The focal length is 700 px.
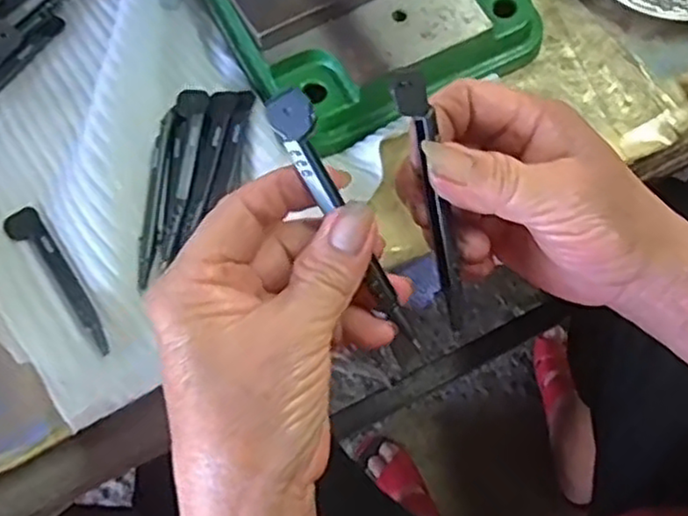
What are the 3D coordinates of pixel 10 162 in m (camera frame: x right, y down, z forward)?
(-0.173, -0.054, 0.405)

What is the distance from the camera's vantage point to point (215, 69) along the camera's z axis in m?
0.412

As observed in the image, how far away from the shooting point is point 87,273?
1.217 feet

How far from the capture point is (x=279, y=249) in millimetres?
267

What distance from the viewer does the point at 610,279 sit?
0.835ft

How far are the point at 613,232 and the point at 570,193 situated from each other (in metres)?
0.021

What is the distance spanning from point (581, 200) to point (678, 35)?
0.217 metres

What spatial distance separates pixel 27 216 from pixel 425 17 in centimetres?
23.2

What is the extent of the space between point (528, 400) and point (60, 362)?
626 millimetres

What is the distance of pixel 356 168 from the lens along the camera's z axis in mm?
374

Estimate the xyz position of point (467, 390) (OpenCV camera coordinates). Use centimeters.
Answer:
(15.6, 15.8, 85.8)

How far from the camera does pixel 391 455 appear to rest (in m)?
0.815

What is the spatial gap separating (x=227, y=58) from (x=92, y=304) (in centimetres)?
15.4

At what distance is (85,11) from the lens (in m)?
0.437

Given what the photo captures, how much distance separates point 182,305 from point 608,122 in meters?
0.257

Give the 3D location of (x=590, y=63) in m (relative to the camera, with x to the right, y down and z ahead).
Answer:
(0.146, -0.115, 0.387)

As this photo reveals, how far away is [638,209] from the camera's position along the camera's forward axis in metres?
0.246

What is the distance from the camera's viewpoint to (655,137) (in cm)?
35.7
